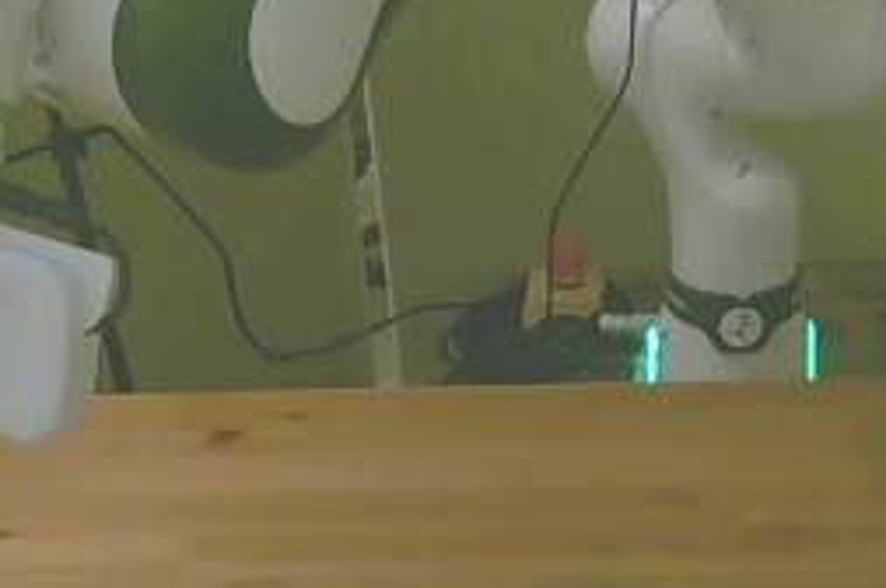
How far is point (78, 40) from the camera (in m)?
0.541
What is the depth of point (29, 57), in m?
0.555
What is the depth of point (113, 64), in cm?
53.1
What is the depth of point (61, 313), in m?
0.525
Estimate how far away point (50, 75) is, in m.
0.565
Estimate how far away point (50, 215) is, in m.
0.532
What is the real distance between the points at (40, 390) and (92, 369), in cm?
3.0
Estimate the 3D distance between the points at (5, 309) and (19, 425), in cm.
4.5
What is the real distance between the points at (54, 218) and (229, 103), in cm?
8.4
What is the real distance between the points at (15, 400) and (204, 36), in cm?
15.7
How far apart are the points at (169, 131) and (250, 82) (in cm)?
4.2
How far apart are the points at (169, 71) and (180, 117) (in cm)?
1.8
